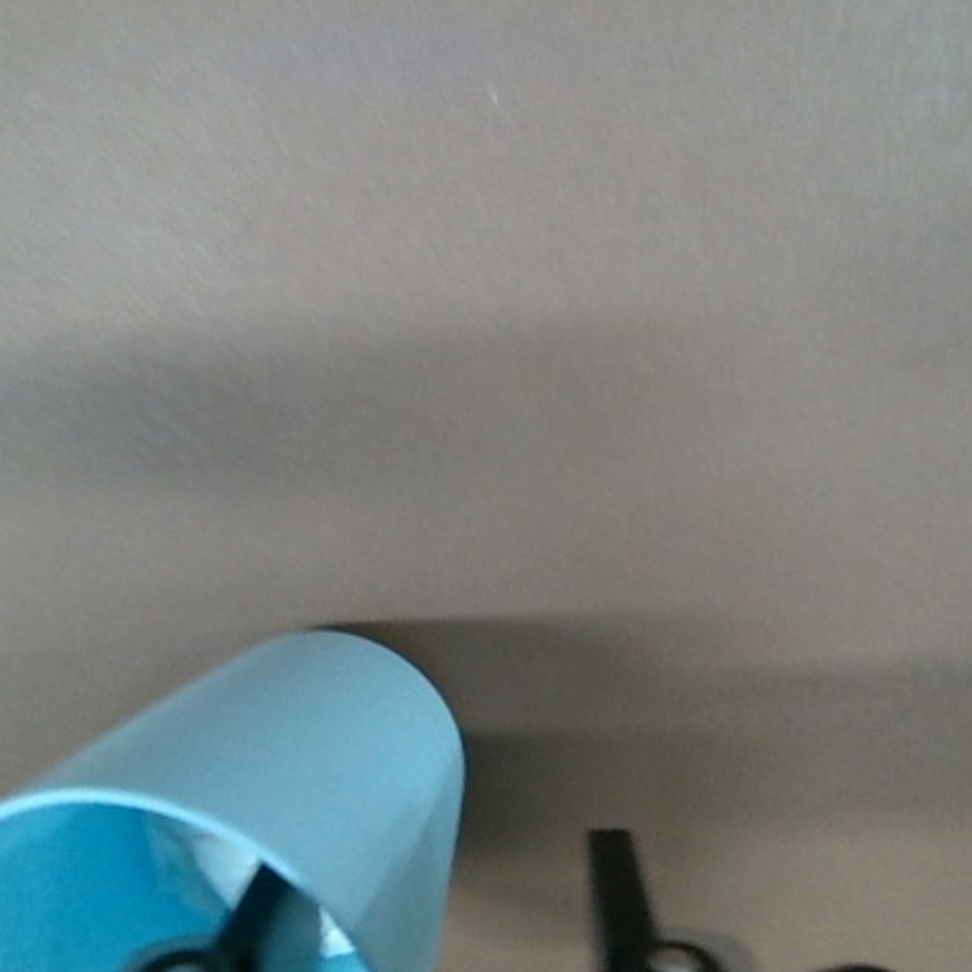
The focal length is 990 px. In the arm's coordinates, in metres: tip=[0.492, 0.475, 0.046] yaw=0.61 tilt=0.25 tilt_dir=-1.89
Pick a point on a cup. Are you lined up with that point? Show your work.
Cup: pixel (284, 756)
Where the gripper would land: (454, 876)
Offset right in the image ≈ -0.023 m
Offset up in the image ≈ 0.027 m
Image right, in the arm's axes = (cos(yaw), sin(yaw)) = (cos(0.61), sin(0.61)) = (0.820, 0.573)
Image up, in the arm's axes = (-sin(yaw), cos(yaw)) = (-0.573, 0.820)
Move = offset right · image right + offset up · image up = -0.023 · (0.820, 0.573) + 0.027 · (-0.573, 0.820) = (-0.034, 0.009) m
Target = tip + move = (0.492, 0.475) + (-0.034, 0.009) = (0.458, 0.484) m
Distance to move = √((-0.034)² + 0.009²) = 0.035 m
Lined up (within 0.02 m)? 0.035 ≥ 0.02, so no
